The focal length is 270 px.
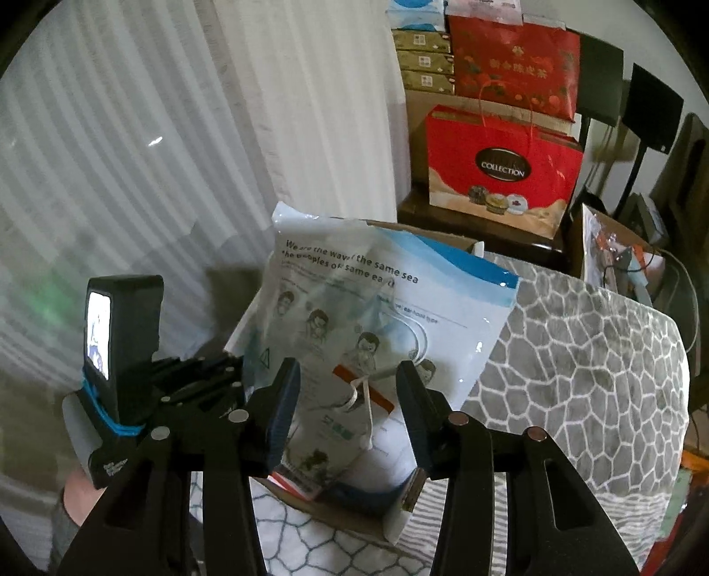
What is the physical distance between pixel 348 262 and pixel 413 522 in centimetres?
21.0

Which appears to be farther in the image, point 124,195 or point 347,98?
point 347,98

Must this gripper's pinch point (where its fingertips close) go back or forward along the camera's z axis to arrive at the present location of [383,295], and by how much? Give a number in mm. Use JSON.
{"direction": "forward", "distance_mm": 25}

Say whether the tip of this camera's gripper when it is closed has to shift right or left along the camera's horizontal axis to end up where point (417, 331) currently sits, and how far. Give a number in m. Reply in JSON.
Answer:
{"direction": "right", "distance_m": 0.037}

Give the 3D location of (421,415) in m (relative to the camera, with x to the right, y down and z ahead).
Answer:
(0.022, 0.037, 0.075)

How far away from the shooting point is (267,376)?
0.195 metres

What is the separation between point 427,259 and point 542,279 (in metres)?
0.214

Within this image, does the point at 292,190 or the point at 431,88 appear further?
the point at 431,88

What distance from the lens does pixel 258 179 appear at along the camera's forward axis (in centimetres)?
33.6

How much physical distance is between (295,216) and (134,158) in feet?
0.866

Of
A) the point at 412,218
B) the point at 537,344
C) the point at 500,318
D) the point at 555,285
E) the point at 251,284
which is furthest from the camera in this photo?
the point at 412,218

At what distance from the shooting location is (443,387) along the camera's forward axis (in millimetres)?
138

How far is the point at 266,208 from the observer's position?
381 millimetres

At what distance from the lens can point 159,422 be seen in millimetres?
111

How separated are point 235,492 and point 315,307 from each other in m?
0.137

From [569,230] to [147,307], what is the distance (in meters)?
0.810

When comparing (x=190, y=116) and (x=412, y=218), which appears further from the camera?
(x=412, y=218)

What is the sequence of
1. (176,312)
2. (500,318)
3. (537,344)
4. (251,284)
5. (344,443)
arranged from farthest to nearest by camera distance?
(251,284), (176,312), (537,344), (344,443), (500,318)

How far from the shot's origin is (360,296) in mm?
162

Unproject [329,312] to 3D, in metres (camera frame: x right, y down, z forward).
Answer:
(-0.012, 0.012, 0.171)

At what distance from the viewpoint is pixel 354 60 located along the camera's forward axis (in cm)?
29.2

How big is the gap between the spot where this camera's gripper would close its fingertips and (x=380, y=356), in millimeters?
30

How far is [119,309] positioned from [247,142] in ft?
0.915

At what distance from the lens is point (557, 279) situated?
0.825ft

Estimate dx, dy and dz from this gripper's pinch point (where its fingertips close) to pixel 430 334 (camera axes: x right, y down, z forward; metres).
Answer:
(0.044, -0.014, 0.013)

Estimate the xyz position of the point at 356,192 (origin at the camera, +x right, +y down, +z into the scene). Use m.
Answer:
(0.015, -0.183, 0.468)

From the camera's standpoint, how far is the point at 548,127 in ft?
1.227
